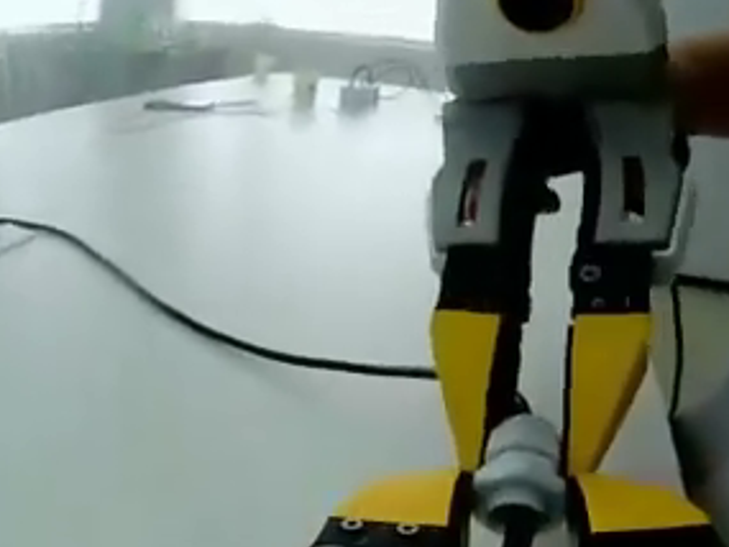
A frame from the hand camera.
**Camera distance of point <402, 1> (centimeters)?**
232cm

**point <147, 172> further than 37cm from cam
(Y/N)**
Y

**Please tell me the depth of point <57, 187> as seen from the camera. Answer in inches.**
24in

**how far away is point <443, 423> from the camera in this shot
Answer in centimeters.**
30cm

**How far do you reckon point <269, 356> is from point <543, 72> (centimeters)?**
25cm

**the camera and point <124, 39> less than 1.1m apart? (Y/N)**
N

